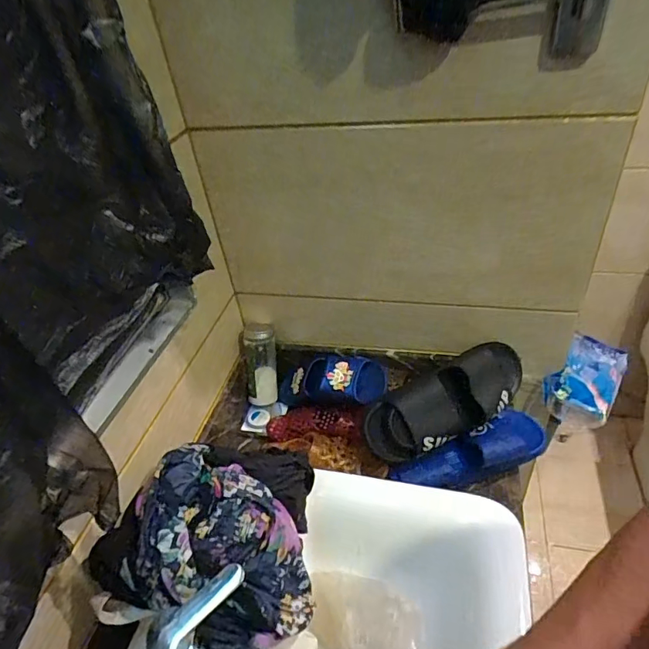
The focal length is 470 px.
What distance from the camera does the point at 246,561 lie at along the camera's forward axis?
1.681 ft

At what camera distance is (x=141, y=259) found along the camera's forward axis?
0.543m

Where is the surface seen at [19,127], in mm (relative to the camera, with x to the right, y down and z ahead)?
(-273, -176, 420)

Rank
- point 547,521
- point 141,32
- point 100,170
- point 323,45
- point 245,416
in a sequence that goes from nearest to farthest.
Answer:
1. point 100,170
2. point 323,45
3. point 141,32
4. point 245,416
5. point 547,521

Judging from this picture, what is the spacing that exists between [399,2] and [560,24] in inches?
11.37

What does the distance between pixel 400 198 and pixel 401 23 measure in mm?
235

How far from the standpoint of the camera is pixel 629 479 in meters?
1.509

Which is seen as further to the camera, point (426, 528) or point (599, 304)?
point (599, 304)

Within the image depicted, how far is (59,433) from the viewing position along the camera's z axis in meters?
0.449

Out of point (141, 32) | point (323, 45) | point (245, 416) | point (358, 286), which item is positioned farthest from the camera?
point (245, 416)

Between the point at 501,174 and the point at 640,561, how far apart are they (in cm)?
51.1

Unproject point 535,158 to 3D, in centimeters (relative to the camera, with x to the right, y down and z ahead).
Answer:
(29.5, -23.1, 65.5)

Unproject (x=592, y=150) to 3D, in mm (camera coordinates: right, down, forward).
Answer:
(370, -241, 648)

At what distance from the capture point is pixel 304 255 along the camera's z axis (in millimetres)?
819

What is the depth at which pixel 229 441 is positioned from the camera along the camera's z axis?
2.872 feet

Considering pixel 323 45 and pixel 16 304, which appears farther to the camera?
pixel 323 45

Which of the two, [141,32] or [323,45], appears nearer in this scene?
[323,45]

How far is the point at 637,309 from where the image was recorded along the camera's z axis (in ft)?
4.801

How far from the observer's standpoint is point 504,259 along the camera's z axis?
0.754 metres

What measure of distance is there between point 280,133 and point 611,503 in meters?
1.503

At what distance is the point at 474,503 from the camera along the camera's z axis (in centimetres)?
64.1

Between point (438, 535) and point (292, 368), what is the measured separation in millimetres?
418

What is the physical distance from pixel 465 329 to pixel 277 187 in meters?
0.405
